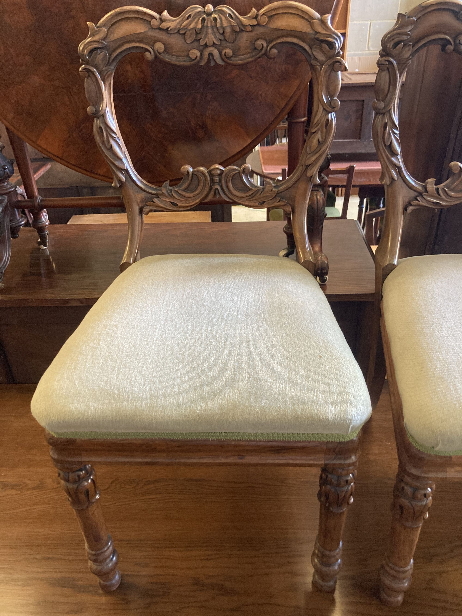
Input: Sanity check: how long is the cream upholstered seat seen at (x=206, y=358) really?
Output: I make the cream upholstered seat seen at (x=206, y=358) about 44.5 cm.
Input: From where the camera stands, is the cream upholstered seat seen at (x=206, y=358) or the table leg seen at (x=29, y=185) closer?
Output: The cream upholstered seat, by the look of it.
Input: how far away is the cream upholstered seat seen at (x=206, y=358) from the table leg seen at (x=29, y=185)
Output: That's roughly 95.9 cm.
